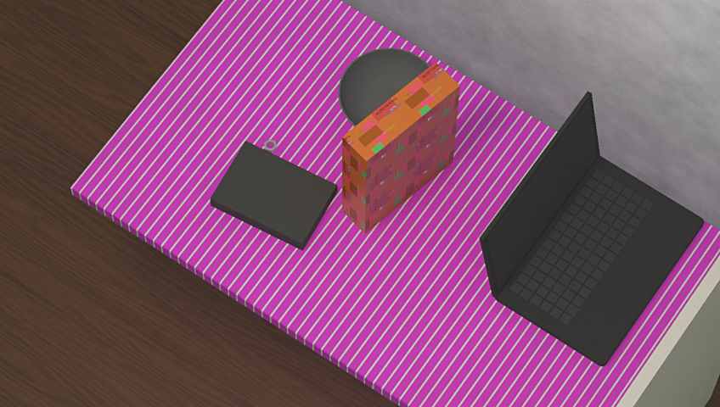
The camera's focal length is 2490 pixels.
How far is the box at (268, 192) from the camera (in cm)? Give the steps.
True size: about 17.6 cm
Edges: (226, 172), (321, 218)
Size in the image = sqrt((321 - 226)^2 + (218 - 172)^2) = 106 px
Depth = focal length * true size / size in the image = 2490 * 17.6 / 106 = 413.4 cm
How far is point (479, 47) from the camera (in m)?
4.417
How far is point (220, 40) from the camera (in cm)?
423.9
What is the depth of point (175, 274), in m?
4.815
